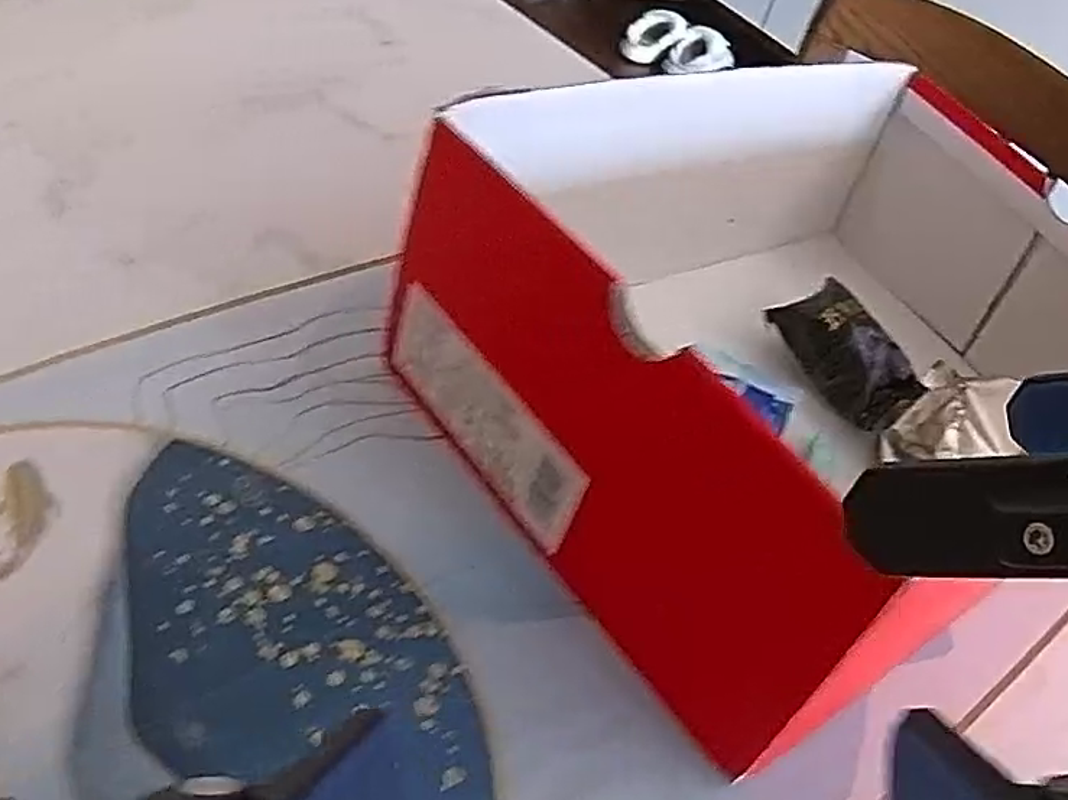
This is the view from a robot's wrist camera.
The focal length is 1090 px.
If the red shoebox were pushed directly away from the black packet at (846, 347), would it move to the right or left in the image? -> left
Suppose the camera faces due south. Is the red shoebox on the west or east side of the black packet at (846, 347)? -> east
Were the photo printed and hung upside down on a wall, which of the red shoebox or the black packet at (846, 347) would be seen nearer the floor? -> the black packet
